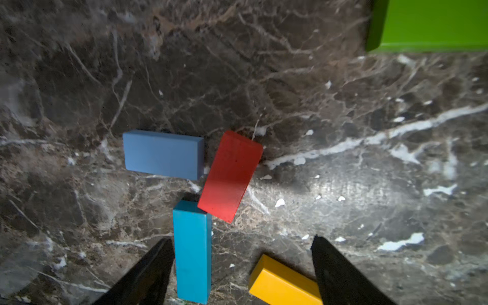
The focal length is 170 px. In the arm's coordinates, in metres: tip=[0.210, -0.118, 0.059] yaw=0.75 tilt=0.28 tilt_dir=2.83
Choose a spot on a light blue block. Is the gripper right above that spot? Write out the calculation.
Light blue block: pixel (162, 154)
Where the gripper would land: (248, 199)
Error right in the picture ≈ -0.064 m
Error up in the picture ≈ 0.037 m
Picture right, in the arm's axes = (cos(yaw), sin(yaw)) = (cos(0.75), sin(0.75)) = (0.732, 0.682)
Picture up, in the arm's axes = (-sin(yaw), cos(yaw)) = (-0.682, 0.732)
Move = error right × picture right + error up × picture up = -0.064 × (0.732, 0.682) + 0.037 × (-0.682, 0.732) = (-0.072, -0.017) m
Goal = tip + move = (0.210, -0.118) + (-0.072, -0.017) = (0.138, -0.135) m
Length of the move = √((-0.072)² + (-0.017)²) = 0.074 m
Lined up (within 0.02 m)? 0.074 ≥ 0.02, so no
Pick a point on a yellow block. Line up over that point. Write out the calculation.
Yellow block: pixel (284, 285)
Where the gripper would land: (248, 199)
Error right in the picture ≈ 0.031 m
Error up in the picture ≈ -0.063 m
Picture right, in the arm's axes = (cos(yaw), sin(yaw)) = (cos(0.75), sin(0.75)) = (0.732, 0.682)
Picture up, in the arm's axes = (-sin(yaw), cos(yaw)) = (-0.682, 0.732)
Move = error right × picture right + error up × picture up = 0.031 × (0.732, 0.682) + (-0.063) × (-0.682, 0.732) = (0.066, -0.025) m
Goal = tip + move = (0.210, -0.118) + (0.066, -0.025) = (0.276, -0.143) m
Length of the move = √(0.066² + (-0.025)²) = 0.071 m
Lined up to begin with (within 0.02 m)? 0.071 ≥ 0.02, so no
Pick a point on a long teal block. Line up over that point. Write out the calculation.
Long teal block: pixel (193, 250)
Where the gripper would land: (248, 199)
Error right in the picture ≈ -0.047 m
Error up in the picture ≈ -0.043 m
Picture right, in the arm's axes = (cos(yaw), sin(yaw)) = (cos(0.75), sin(0.75)) = (0.732, 0.682)
Picture up, in the arm's axes = (-sin(yaw), cos(yaw)) = (-0.682, 0.732)
Move = error right × picture right + error up × picture up = -0.047 × (0.732, 0.682) + (-0.043) × (-0.682, 0.732) = (-0.005, -0.064) m
Goal = tip + move = (0.210, -0.118) + (-0.005, -0.064) = (0.205, -0.182) m
Length of the move = √((-0.005)² + (-0.064)²) = 0.064 m
Lined up to begin with (within 0.02 m)? 0.064 ≥ 0.02, so no
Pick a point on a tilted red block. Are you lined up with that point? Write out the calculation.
Tilted red block: pixel (230, 175)
Where the gripper would land: (248, 199)
Error right in the picture ≈ -0.011 m
Error up in the picture ≈ 0.025 m
Picture right, in the arm's axes = (cos(yaw), sin(yaw)) = (cos(0.75), sin(0.75)) = (0.732, 0.682)
Picture up, in the arm's axes = (-sin(yaw), cos(yaw)) = (-0.682, 0.732)
Move = error right × picture right + error up × picture up = -0.011 × (0.732, 0.682) + 0.025 × (-0.682, 0.732) = (-0.025, 0.011) m
Goal = tip + move = (0.210, -0.118) + (-0.025, 0.011) = (0.185, -0.107) m
Length of the move = √((-0.025)² + 0.011²) = 0.027 m
Lined up (within 0.02 m)? 0.027 ≥ 0.02, so no
